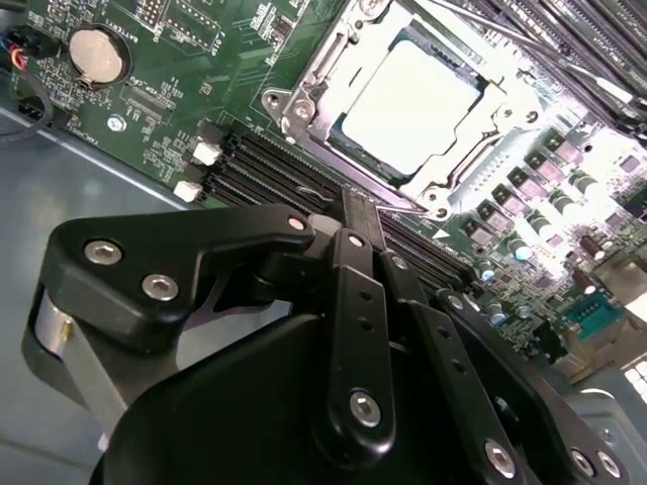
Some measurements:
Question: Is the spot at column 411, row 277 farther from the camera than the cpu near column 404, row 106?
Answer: No.

